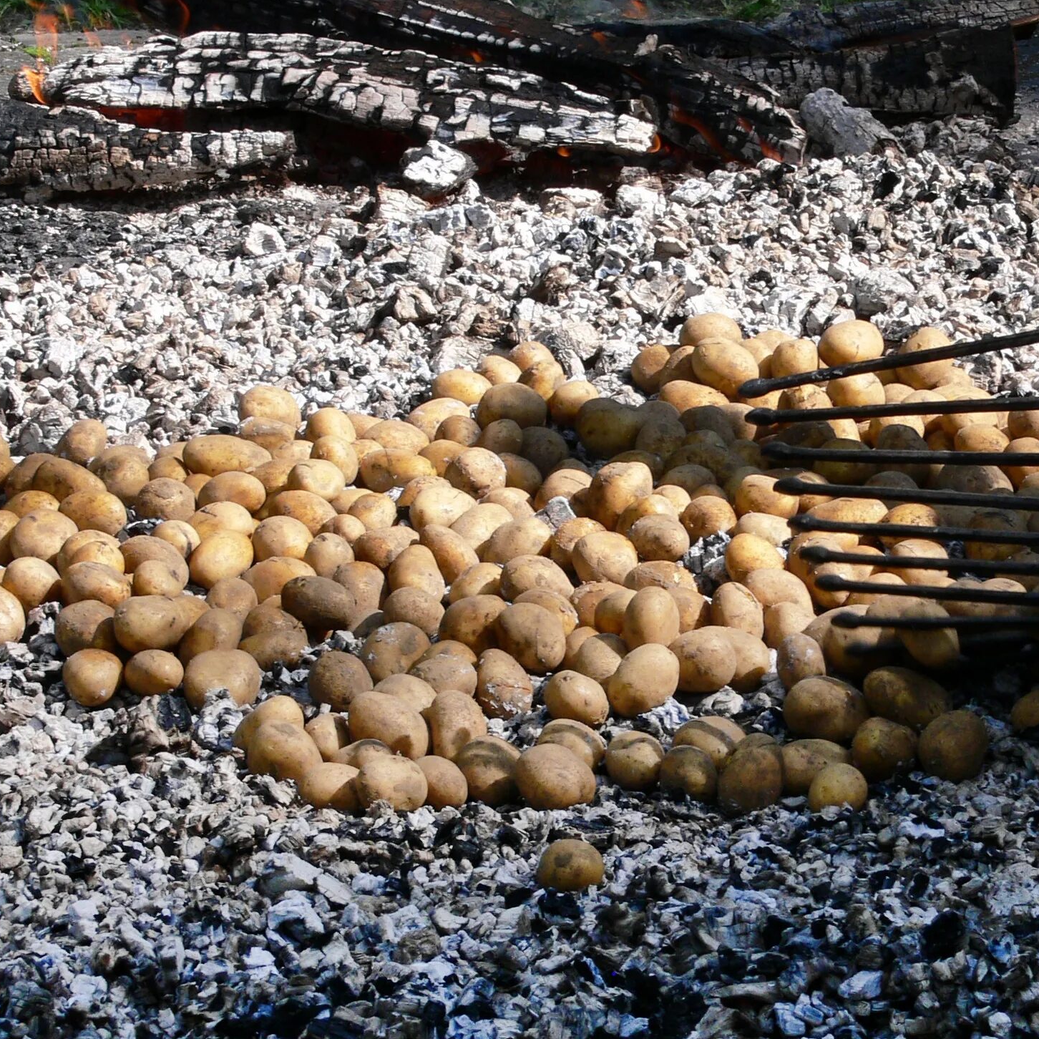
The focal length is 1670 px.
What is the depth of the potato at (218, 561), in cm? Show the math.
Opposite edges: (189, 557), (254, 557)
Real size ≈ 10.5 cm
Size in pixels = 254 - 189 = 65 px
Depth = focal length * real size / size in pixels = 1670 * 10.5 / 65 = 269.8 cm
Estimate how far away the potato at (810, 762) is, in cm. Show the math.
Opposite edges: (781, 757), (847, 757)
Real size ≈ 9.2 cm
Size in pixels = 847 - 781 = 66 px
Depth = focal length * real size / size in pixels = 1670 * 9.2 / 66 = 232.8 cm
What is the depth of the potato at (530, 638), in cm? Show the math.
Opposite edges: (496, 637), (566, 637)
Real size ≈ 10.7 cm
Size in pixels = 566 - 496 = 70 px
Depth = focal length * real size / size in pixels = 1670 * 10.7 / 70 = 255.3 cm
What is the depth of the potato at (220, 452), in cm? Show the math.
Opposite edges: (181, 455), (270, 455)
Real size ≈ 16.1 cm
Size in pixels = 270 - 181 = 89 px
Depth = focal length * real size / size in pixels = 1670 * 16.1 / 89 = 302.1 cm
